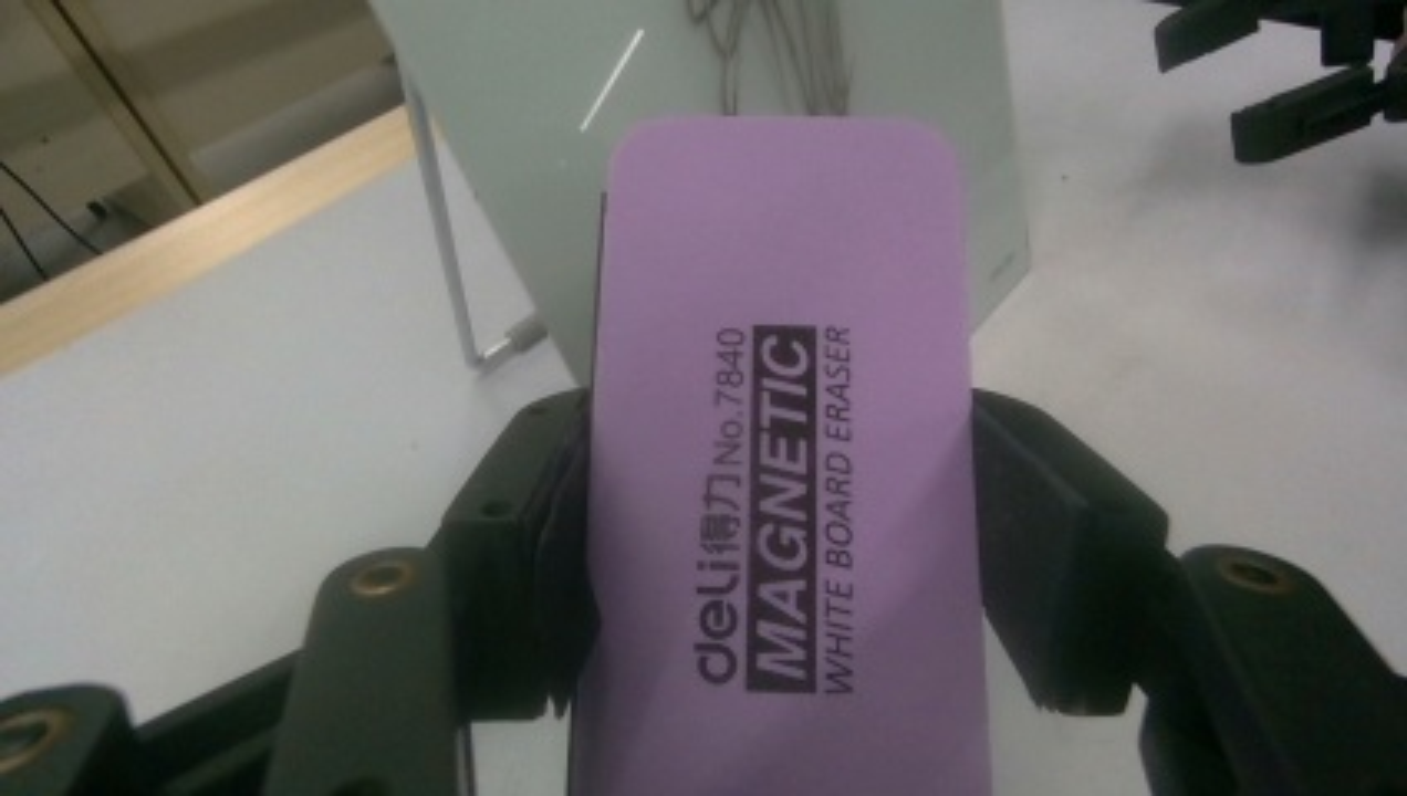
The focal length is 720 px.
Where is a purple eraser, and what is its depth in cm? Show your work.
Position in the image: (784, 681)
Endpoints: (592, 457), (970, 457)
Apparent span = 970 - 592 = 378 px
Physical span: about 4.3 cm
Depth = focal length * physical span / apparent span = 720 * 4.3 / 378 = 8.2 cm
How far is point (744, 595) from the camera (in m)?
0.079
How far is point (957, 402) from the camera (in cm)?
8.3
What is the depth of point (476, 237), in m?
0.363
